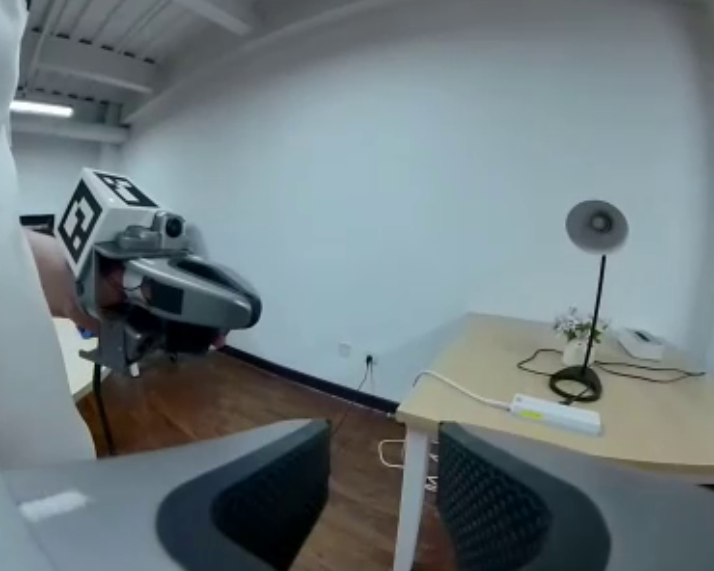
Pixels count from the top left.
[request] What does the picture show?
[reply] Gripper jaws in the foreground face a room with a wooden-topped table holding a desk lamp, flowers and a white power strip, while a hand on the left holds another gripper-like device with a marker cube.
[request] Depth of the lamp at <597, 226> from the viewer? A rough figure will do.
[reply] 546 millimetres
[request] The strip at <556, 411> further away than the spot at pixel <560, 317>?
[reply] no
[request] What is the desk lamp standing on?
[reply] The desk lamp is standing on the light wooden table.
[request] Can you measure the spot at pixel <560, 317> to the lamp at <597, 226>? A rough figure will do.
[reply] 341 millimetres
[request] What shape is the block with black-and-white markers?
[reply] It is shaped like a cube.
